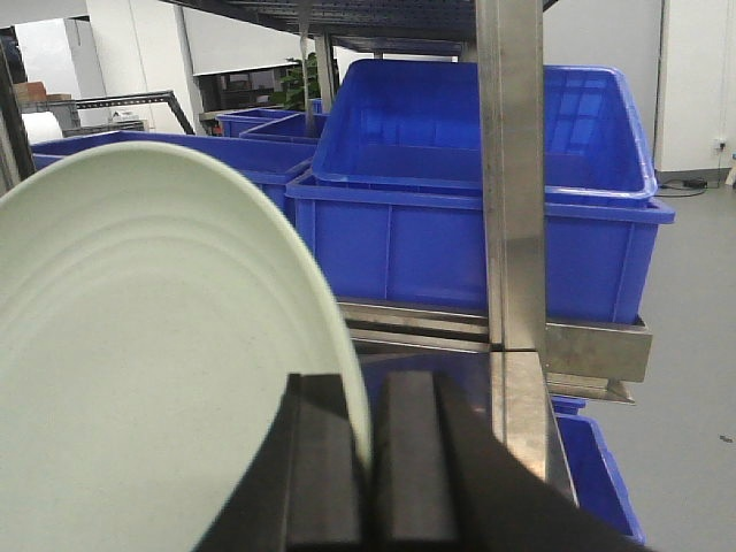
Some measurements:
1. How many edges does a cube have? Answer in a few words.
Twelve edges
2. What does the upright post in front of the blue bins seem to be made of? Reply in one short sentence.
It seems to be made of shiny metal, probably stainless steel.
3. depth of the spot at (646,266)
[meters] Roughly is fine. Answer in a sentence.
It's about 0.66 m away.
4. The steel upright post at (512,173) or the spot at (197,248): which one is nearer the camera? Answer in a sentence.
The spot at (197,248) is nearer.
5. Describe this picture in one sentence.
A pale, round, plate-like object is held up close by dark gripper fingers, with blue bins on a metal rack and a grey floor behind it.
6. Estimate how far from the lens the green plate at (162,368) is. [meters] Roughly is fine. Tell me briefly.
Approximately 0.17 m.
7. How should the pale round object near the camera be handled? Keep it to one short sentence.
Grip it gently by the rim and keep it steady so it doesn't slip.
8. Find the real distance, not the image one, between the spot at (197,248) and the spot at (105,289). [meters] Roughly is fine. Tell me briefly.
Around 0.04 m, point to point.
